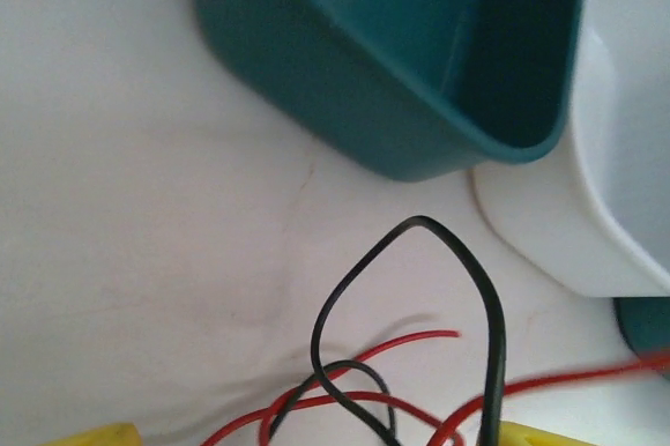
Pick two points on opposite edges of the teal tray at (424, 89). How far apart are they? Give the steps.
True size: about 13.2 cm
Edge pixels: (258, 90), (568, 90)
Apparent size = 568 - 258 = 310 px
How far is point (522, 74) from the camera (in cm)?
21.5
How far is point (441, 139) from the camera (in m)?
0.16
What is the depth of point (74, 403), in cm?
13.7
